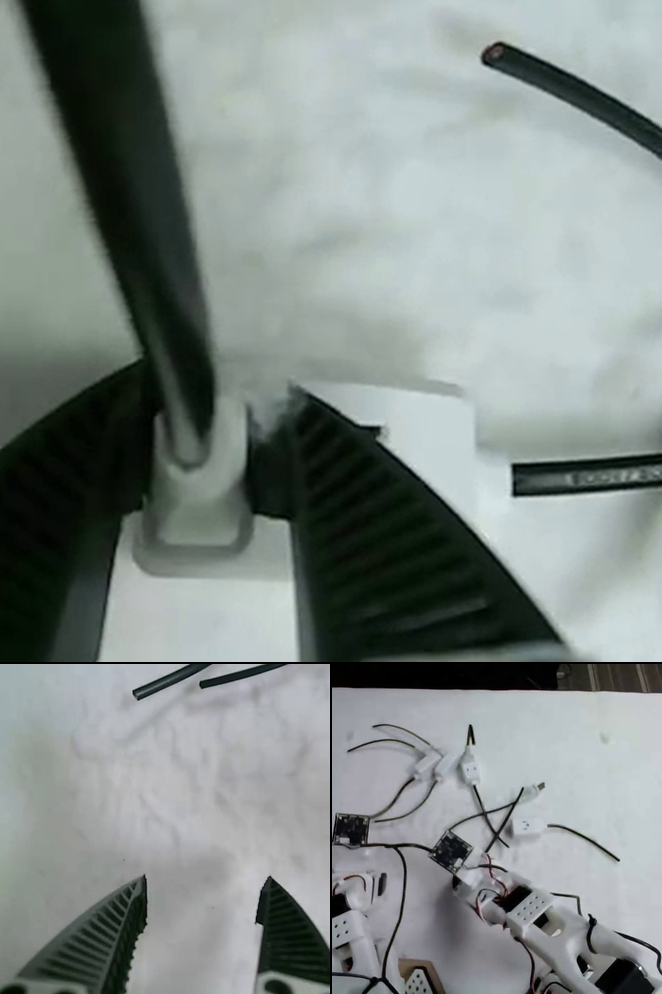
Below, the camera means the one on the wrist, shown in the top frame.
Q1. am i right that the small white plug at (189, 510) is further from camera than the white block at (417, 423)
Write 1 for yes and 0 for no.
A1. 0

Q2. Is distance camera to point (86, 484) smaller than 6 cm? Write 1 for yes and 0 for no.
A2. 0

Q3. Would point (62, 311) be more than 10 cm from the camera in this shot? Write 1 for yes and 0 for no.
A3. 1

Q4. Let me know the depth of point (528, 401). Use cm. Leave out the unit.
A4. 15.2

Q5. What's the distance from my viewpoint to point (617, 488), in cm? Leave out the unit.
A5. 15.2

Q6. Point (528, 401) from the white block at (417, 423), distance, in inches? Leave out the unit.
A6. 0.8

